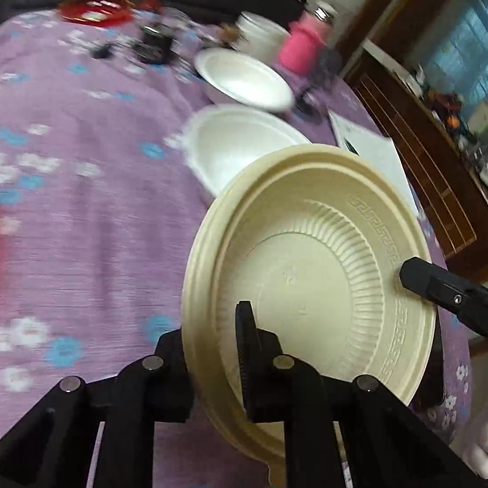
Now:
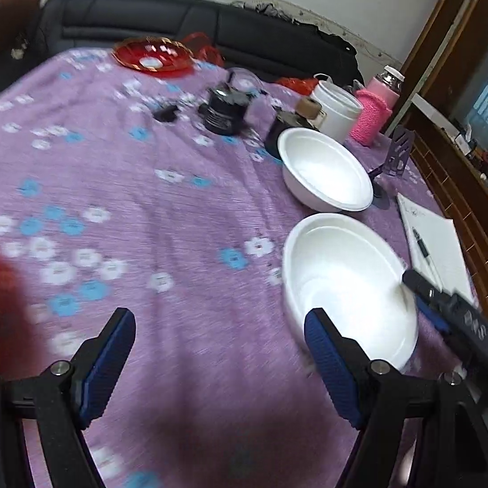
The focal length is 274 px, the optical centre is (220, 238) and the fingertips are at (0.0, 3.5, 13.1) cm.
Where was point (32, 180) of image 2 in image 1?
out of view
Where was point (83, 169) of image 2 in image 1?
[27, 99]
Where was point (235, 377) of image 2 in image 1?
[150, 244]
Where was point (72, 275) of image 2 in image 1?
[14, 174]
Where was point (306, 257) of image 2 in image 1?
[215, 141]
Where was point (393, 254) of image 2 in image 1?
[303, 137]
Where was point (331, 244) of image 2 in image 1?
[243, 133]
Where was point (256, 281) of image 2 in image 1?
[173, 167]
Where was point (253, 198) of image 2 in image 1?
[175, 107]
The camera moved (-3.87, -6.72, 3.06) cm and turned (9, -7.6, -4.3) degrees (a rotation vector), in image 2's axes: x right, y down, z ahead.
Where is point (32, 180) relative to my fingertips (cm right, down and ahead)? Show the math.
In image 1: out of view, so can't triangulate
Depth by eye ≈ 22.6 cm
Right of the camera ≈ -19.2 cm
Down from the camera ≈ -5.9 cm
From the fingertips = (right, down, depth) - fingertips = (-19.2, -5.9, 22.6) - (0.0, 3.5, 13.1) = (-19.2, -9.4, 9.5) cm
Is that point where the fingertips would close? no
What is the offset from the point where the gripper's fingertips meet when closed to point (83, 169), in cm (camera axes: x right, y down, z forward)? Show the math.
In image 1: (27, 99)
Lens distortion: too large to triangulate
Depth by eye ≈ 25.5 cm
Right of the camera ≈ -14.3 cm
Down from the camera ≈ -7.2 cm
From the fingertips = (right, down, depth) - fingertips = (-14.3, -7.2, 25.5) - (0.0, 3.5, 13.1) = (-14.3, -10.7, 12.4) cm
Is that point where the fingertips would close? no
